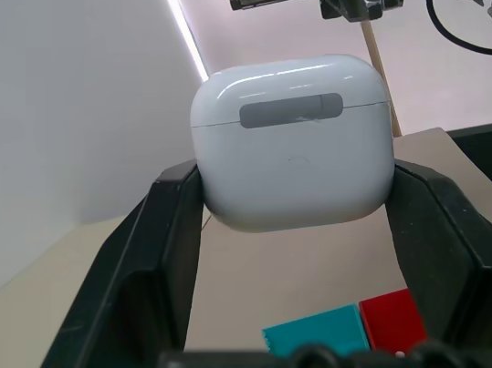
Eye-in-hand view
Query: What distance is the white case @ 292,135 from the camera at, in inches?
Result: 3.4 in
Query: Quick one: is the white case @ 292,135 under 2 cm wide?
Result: no
